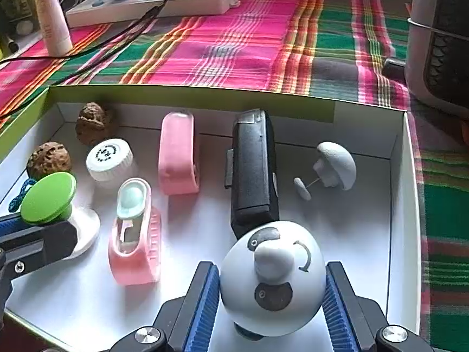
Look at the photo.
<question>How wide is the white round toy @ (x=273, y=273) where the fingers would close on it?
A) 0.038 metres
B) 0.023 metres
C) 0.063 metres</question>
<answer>A</answer>
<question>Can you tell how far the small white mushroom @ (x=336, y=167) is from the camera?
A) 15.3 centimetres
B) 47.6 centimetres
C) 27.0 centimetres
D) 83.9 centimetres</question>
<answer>A</answer>
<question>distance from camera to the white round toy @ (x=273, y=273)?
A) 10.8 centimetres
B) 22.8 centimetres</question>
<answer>A</answer>
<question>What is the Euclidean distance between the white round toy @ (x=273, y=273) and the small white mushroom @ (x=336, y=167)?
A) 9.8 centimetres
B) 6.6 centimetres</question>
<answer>B</answer>
